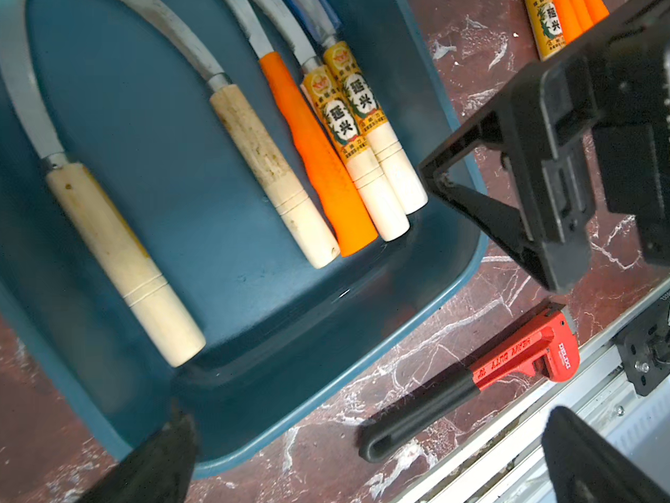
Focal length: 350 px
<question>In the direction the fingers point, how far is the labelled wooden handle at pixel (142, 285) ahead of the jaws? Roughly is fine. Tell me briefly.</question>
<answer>11 cm in the pointing direction.</answer>
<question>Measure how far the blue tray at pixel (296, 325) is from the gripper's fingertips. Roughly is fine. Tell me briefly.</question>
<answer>Looks like 17 cm.</answer>
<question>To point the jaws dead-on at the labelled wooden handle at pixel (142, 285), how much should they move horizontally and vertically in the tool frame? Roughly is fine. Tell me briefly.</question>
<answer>It's 14 cm to the left and 4 cm down.</answer>
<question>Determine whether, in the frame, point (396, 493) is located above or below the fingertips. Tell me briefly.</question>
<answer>In the frame, point (396, 493) is below the fingertips.</answer>
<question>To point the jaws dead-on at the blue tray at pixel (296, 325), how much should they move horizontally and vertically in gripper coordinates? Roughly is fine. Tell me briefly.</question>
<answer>It's 5 cm to the left and 9 cm down.</answer>
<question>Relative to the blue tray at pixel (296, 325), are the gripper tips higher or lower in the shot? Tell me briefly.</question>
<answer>In the shot, the gripper tips appear lower than the blue tray at pixel (296, 325).</answer>
